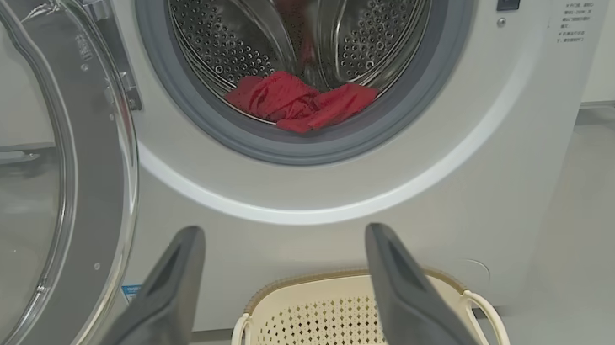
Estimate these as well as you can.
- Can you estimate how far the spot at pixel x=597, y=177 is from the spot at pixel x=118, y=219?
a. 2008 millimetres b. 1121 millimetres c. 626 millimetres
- b. 1121 millimetres
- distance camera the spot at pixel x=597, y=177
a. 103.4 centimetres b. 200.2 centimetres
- a. 103.4 centimetres
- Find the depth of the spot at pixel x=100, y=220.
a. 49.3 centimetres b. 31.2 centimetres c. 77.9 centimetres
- b. 31.2 centimetres
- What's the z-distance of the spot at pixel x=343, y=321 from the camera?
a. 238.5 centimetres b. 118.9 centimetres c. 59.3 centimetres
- c. 59.3 centimetres
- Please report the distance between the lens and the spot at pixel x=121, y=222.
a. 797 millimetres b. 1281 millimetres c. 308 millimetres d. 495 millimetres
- c. 308 millimetres
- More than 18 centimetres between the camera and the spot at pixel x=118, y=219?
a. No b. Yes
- b. Yes
